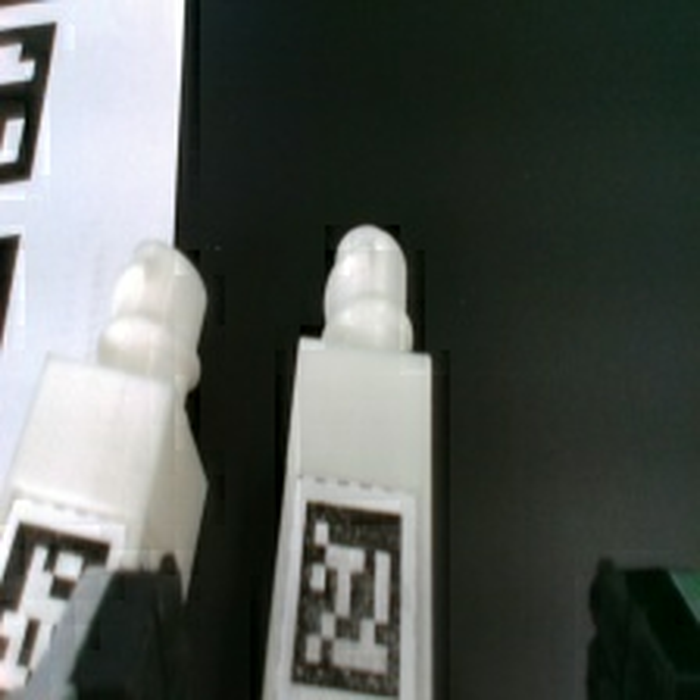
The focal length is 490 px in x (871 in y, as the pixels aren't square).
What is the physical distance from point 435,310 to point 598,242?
0.06 meters

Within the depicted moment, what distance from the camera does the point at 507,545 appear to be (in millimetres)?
129

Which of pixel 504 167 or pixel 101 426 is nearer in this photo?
pixel 101 426

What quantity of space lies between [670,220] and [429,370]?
0.10 metres

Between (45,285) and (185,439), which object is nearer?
(185,439)

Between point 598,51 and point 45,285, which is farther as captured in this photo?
point 598,51

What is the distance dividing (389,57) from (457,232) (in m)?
0.05

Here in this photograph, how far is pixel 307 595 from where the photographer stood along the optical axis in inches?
3.70

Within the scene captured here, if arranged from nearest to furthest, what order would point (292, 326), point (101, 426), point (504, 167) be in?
point (101, 426) → point (292, 326) → point (504, 167)

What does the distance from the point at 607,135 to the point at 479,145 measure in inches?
1.79

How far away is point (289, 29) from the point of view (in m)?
0.19

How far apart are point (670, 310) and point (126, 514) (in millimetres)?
154

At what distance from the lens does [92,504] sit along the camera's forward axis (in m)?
0.10

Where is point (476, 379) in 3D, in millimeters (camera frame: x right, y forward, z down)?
(36, 144, 6)

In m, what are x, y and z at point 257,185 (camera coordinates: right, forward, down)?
(-0.033, 0.166, -0.030)

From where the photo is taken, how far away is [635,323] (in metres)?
0.15

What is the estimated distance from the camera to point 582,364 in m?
0.15

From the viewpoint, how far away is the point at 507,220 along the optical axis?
0.535ft

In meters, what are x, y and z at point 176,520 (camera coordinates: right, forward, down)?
(-0.041, 0.113, 0.023)

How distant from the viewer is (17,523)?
9.7 centimetres

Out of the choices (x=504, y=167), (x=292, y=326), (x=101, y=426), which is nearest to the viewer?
(x=101, y=426)

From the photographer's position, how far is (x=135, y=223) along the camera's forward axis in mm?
160

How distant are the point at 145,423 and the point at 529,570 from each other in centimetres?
9.4
